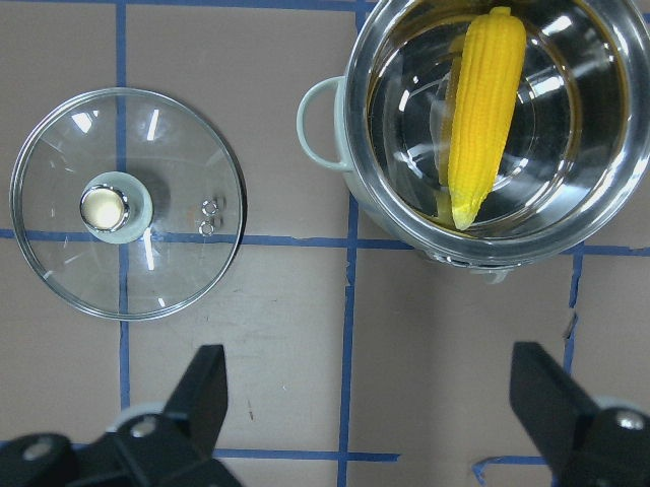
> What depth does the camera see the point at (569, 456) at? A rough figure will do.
About 11 cm.
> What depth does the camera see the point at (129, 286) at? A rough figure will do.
About 49 cm.
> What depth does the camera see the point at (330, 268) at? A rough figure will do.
About 49 cm.
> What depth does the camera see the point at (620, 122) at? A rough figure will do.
About 37 cm.
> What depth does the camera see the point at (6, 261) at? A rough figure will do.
About 48 cm.
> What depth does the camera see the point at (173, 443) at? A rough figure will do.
About 9 cm.
